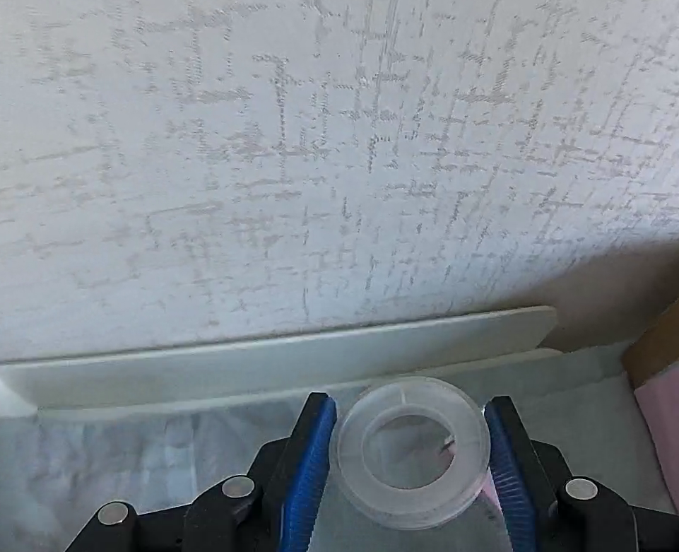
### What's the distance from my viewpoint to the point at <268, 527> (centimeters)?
7.2 centimeters

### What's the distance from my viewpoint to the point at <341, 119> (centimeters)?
12.0 centimeters

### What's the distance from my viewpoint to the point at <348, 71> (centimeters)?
10.7 centimeters

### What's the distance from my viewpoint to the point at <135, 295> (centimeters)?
16.6 centimeters

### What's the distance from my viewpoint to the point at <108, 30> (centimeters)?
8.4 centimeters

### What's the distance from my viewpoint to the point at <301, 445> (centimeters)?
9.7 centimeters

